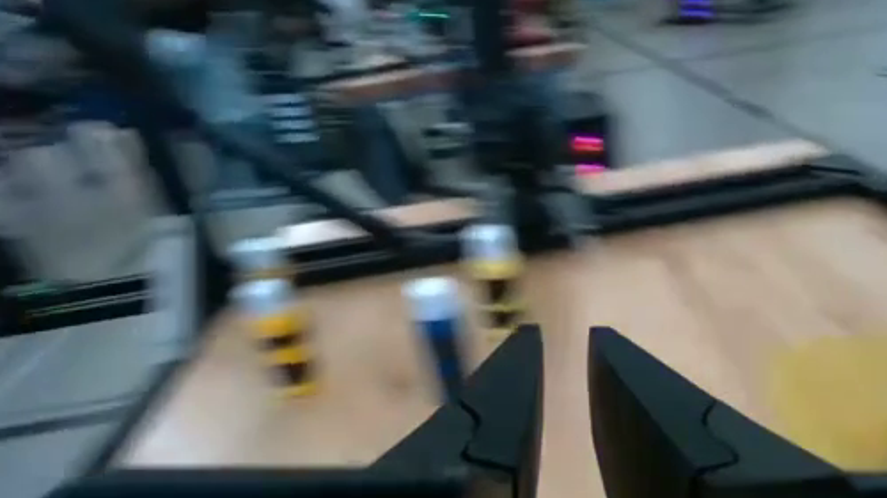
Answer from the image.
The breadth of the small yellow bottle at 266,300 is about 1.4 inches.
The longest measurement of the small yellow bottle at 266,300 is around 4.1 inches.
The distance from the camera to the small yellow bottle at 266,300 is 17.3 inches.
